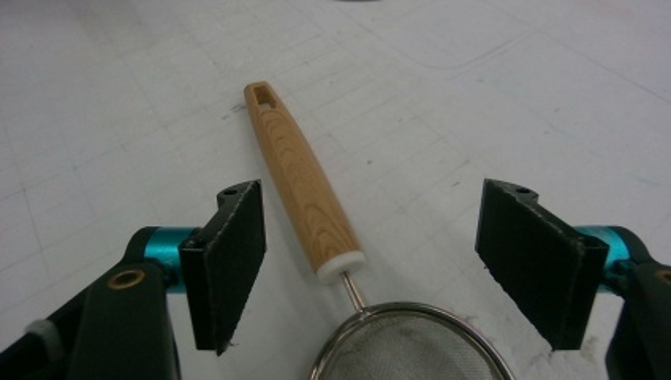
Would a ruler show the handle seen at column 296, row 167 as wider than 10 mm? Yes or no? yes
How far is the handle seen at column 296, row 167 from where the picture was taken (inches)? approximately 5.9 in
